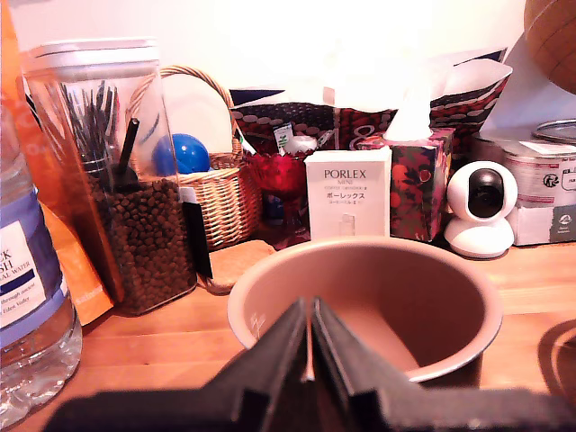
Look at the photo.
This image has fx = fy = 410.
the point at (304, 323) depth estimate: 0.113 m.
the point at (227, 376) range from camera: 0.084 m.
farther from lens, the point at (301, 318) or the point at (399, 382): The point at (301, 318).
the point at (273, 360) distance to camera: 0.090 m.
